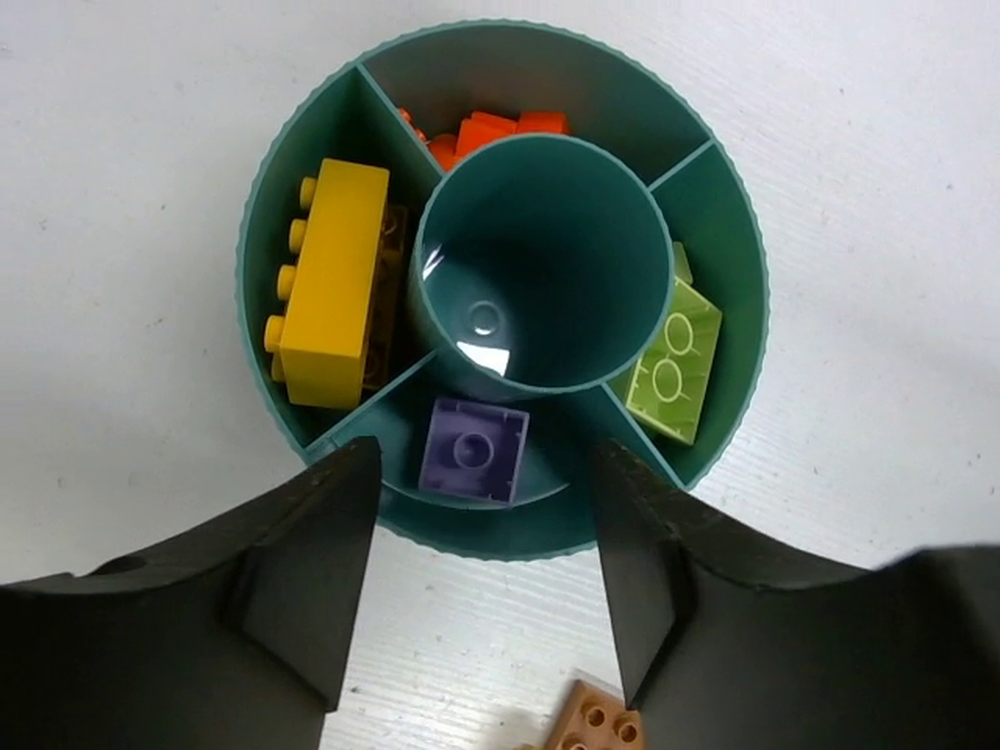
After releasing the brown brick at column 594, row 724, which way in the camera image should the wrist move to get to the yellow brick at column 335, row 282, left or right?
left
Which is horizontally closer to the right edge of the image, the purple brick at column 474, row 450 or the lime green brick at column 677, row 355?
the lime green brick
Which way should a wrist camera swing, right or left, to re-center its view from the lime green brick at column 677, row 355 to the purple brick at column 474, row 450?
left
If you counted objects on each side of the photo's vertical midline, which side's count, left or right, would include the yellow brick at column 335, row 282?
left
